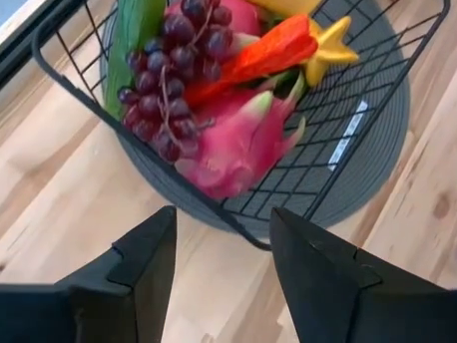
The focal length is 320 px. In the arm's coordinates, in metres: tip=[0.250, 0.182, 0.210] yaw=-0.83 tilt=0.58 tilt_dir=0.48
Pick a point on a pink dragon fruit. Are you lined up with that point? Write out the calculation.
Pink dragon fruit: pixel (242, 144)
Spot straight below the gripper: (174, 230)
Offset right in the picture: about 0.047 m
Offset up in the picture: about 0.067 m
Picture right, in the arm's axes = (cos(yaw), sin(yaw)) = (cos(-0.83), sin(-0.83)) = (0.675, -0.738)
Picture up, in the arm's axes = (-sin(yaw), cos(yaw)) = (0.738, 0.675)
Move = offset right * picture right + offset up * picture up = 0.047 * (0.675, -0.738) + 0.067 * (0.738, 0.675) = (0.081, 0.011) m
Goal = tip + move = (0.250, 0.182) + (0.081, 0.011) = (0.331, 0.193) m
Length of the move = sqrt(0.081^2 + 0.011^2) = 0.082 m
Lined up (within 0.02 m)? 0.082 >= 0.02, so no
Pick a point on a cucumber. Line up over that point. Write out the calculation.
Cucumber: pixel (148, 19)
Spot straight below the gripper: (174, 230)
Offset right in the picture: about -0.031 m
Offset up in the picture: about 0.156 m
Picture right, in the arm's axes = (cos(yaw), sin(yaw)) = (cos(-0.83), sin(-0.83)) = (0.675, -0.738)
Picture up, in the arm's axes = (-sin(yaw), cos(yaw)) = (0.738, 0.675)
Move = offset right * picture right + offset up * picture up = -0.031 * (0.675, -0.738) + 0.156 * (0.738, 0.675) = (0.094, 0.128) m
Goal = tip + move = (0.250, 0.182) + (0.094, 0.128) = (0.344, 0.310) m
Length of the move = sqrt(0.094^2 + 0.128^2) = 0.159 m
Lined up before moving (within 0.02 m)? 0.159 >= 0.02, so no
